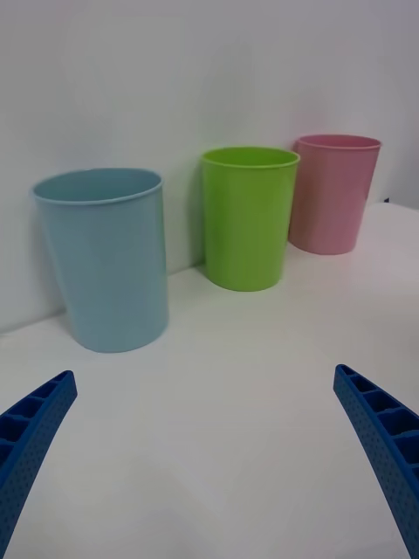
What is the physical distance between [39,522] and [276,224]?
487 millimetres

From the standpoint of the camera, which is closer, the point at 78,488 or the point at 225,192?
the point at 78,488

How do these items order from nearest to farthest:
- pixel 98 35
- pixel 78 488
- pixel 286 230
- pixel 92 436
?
pixel 78 488 → pixel 92 436 → pixel 98 35 → pixel 286 230

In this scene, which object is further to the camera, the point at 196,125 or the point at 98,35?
the point at 196,125

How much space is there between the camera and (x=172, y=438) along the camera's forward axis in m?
0.375

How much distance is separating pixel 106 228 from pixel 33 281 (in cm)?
22.2

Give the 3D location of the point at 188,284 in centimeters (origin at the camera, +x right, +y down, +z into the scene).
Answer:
(-3.8, 0.6, 64.7)

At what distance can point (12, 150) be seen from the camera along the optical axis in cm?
44.2

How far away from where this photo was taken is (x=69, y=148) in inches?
18.88

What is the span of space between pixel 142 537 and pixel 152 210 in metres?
0.329

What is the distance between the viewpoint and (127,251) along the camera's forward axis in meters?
0.413

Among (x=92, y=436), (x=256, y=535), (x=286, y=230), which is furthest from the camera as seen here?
(x=286, y=230)

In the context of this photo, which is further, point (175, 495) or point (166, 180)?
point (166, 180)

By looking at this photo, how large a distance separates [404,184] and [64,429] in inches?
43.79

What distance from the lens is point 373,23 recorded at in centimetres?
68.9

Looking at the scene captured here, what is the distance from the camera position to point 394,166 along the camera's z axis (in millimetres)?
966

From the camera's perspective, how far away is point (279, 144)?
2.275 feet

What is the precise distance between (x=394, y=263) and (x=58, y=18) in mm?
694

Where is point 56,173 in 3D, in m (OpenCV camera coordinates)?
(-0.215, -0.153, 0.484)

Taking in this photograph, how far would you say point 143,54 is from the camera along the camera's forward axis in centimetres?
47.9

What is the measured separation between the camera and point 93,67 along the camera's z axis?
45.2 centimetres

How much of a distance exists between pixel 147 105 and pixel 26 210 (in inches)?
9.27

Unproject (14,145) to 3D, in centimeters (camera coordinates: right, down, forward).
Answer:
(-25.1, -17.6, 44.0)
